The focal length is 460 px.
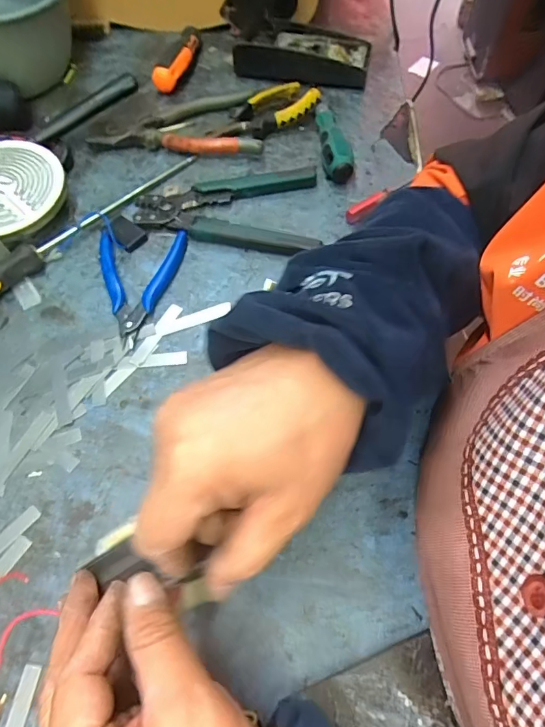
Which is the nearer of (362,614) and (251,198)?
(362,614)

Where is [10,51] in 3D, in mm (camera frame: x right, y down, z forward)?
(-282, -336, 500)

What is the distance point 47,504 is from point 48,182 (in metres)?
0.29

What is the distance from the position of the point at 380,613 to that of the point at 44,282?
0.39 m

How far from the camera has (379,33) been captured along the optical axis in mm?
626

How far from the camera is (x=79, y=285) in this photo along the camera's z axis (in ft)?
1.40

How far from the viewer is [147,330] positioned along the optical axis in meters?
0.40

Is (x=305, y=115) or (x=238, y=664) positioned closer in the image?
(x=238, y=664)

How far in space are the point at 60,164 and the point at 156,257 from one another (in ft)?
0.43

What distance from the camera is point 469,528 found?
23.8cm

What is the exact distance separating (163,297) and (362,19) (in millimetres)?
549

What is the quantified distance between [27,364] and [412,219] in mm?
322

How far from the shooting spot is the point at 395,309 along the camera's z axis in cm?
22.7

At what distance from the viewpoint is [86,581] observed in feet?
0.81

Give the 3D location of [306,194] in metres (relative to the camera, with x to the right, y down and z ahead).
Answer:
(0.035, -0.174, 0.479)

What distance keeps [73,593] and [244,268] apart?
29.5 centimetres

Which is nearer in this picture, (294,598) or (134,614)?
(134,614)

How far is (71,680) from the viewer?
19.9 cm

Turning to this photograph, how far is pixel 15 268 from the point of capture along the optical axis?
16.29 inches

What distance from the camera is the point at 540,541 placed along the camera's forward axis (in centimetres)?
21.0

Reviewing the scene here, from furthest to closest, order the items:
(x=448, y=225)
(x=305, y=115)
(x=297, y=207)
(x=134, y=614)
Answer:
(x=305, y=115)
(x=297, y=207)
(x=448, y=225)
(x=134, y=614)

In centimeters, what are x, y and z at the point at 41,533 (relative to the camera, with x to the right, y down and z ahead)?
(-16.2, 12.0, 32.8)

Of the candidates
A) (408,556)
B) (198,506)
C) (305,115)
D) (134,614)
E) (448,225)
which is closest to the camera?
(198,506)
